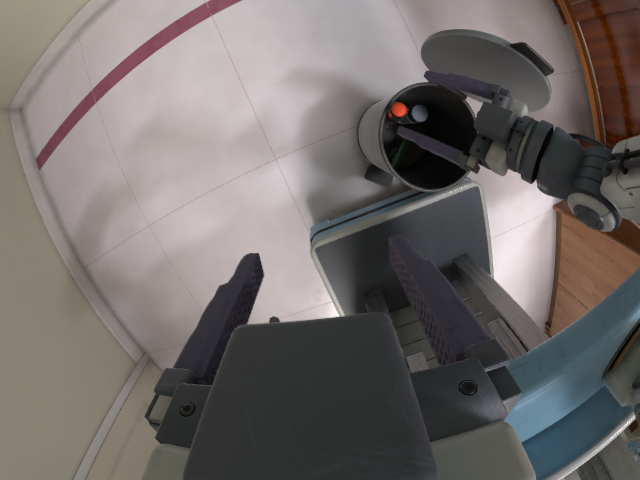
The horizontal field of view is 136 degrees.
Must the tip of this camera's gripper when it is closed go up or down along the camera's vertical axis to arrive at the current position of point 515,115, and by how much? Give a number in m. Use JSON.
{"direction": "up", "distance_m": 0.138}

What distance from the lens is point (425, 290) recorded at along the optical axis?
105mm

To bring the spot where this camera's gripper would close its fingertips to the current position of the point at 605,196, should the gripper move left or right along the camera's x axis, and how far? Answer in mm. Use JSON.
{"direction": "right", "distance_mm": 232}

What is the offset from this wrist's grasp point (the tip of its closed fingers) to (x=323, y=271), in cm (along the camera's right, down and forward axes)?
(0.7, 8.2, 61.7)

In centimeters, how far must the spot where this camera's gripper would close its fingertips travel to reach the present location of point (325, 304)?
96.1

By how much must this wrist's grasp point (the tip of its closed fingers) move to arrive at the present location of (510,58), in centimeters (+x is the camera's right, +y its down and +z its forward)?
(27.2, -27.2, 8.9)

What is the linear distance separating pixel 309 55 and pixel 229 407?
0.942m

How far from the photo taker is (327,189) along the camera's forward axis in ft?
2.996

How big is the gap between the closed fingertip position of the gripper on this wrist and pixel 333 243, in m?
0.583

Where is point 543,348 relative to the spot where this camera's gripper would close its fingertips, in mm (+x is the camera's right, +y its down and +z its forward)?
(221, 98, 21)

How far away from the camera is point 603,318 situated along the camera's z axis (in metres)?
0.164

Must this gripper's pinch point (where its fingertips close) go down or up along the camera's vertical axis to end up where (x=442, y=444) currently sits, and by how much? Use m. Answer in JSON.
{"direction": "down", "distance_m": 0.029}

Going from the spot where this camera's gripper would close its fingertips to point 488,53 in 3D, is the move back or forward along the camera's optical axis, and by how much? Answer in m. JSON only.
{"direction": "forward", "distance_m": 0.110}

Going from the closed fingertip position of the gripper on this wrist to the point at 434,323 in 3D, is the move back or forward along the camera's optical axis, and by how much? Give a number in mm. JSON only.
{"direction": "back", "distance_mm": 77}

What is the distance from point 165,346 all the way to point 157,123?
1.115 metres

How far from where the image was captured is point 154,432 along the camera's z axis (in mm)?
1027

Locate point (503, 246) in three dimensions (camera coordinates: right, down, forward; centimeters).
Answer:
(80.7, 2.9, 99.8)

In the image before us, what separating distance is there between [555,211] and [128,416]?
7.706 feet

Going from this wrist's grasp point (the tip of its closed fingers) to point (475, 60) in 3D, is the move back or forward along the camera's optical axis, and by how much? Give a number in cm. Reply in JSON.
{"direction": "forward", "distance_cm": 15.0}

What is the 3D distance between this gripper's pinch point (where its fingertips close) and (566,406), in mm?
363
